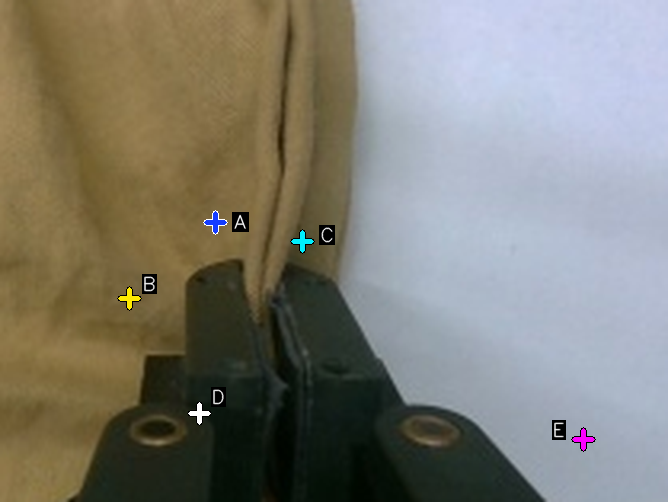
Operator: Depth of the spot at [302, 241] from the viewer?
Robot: 0.105 m
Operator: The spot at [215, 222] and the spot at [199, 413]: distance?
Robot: 0.041 m
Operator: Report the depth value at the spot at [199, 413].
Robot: 0.073 m
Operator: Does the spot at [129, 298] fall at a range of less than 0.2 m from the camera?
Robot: yes
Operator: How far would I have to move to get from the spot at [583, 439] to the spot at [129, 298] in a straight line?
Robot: 0.077 m
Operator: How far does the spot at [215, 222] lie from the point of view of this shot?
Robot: 0.107 m
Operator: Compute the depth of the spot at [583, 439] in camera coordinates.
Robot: 0.122 m
